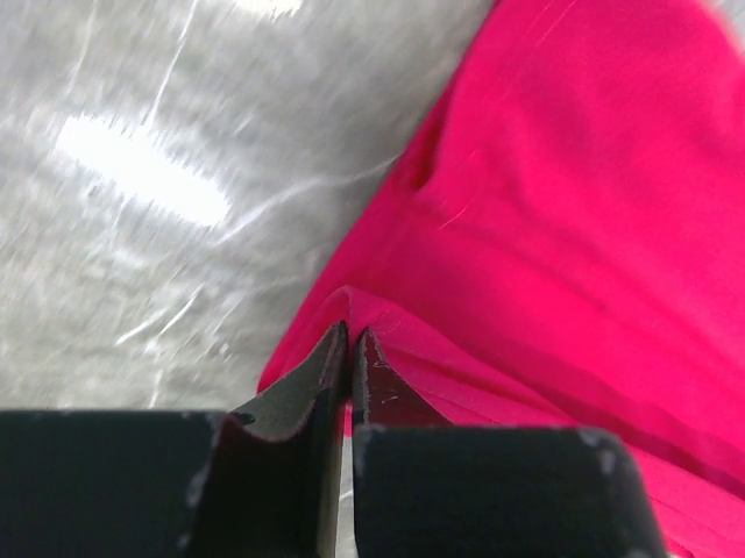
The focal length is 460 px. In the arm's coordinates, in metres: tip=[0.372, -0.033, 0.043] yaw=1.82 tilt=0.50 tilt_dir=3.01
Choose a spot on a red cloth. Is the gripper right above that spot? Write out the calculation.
Red cloth: at (541, 266)
Spot straight below the gripper: (343, 305)
Offset right in the picture ≈ 0.080 m
Offset up in the picture ≈ 0.009 m
Picture right, in the arm's axes = (cos(yaw), sin(yaw)) = (cos(1.82), sin(1.82)) = (-0.247, 0.969)
Picture up, in the arm's axes = (-sin(yaw), cos(yaw)) = (-0.969, -0.247)
Move = offset right * picture right + offset up * picture up = 0.080 * (-0.247, 0.969) + 0.009 * (-0.969, -0.247) = (-0.028, 0.075) m
Goal = tip + move = (0.372, -0.033) + (-0.028, 0.075) = (0.344, 0.042) m
Distance to move = sqrt((-0.028)^2 + 0.075^2) = 0.080 m
Lined up (within 0.02 m)? 0.080 >= 0.02, so no
